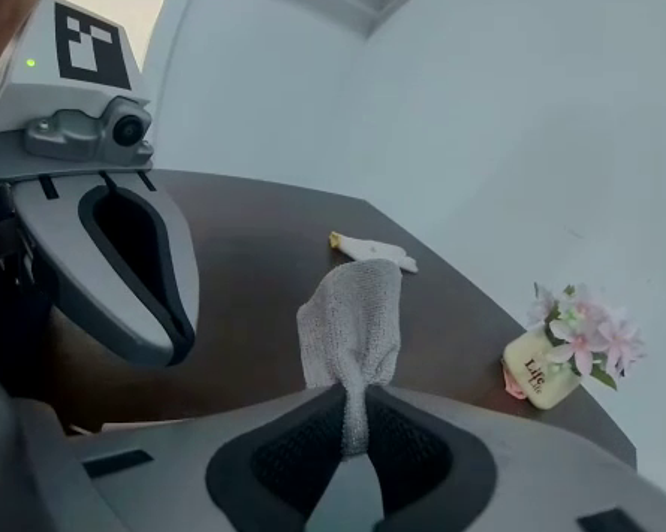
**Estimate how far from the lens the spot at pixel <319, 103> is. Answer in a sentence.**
From the viewpoint of this photo, the spot at pixel <319, 103> is 113.8 cm away.

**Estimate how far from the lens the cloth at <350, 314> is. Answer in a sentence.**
From the viewpoint of this photo, the cloth at <350, 314> is 12.3 cm away.

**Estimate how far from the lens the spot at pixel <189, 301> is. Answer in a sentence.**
From the viewpoint of this photo, the spot at pixel <189, 301> is 10.3 cm away.

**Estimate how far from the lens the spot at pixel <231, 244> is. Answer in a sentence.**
From the viewpoint of this photo, the spot at pixel <231, 244> is 37.9 cm away.

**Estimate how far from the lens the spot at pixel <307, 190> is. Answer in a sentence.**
From the viewpoint of this photo, the spot at pixel <307, 190> is 83.9 cm away.

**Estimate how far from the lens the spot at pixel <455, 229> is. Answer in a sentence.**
From the viewpoint of this photo, the spot at pixel <455, 229> is 62.5 cm away.

